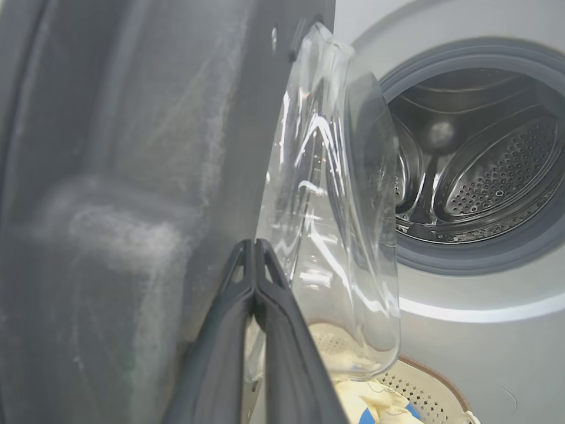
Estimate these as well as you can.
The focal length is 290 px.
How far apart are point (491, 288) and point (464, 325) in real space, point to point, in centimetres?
about 7.3 centimetres
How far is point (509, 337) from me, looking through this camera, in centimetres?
about 47.0 centimetres
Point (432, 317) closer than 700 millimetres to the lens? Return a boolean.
true
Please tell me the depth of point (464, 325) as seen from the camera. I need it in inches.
about 19.3 inches
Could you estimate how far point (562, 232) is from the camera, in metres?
about 0.402 metres
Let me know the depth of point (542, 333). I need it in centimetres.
about 44.7 centimetres
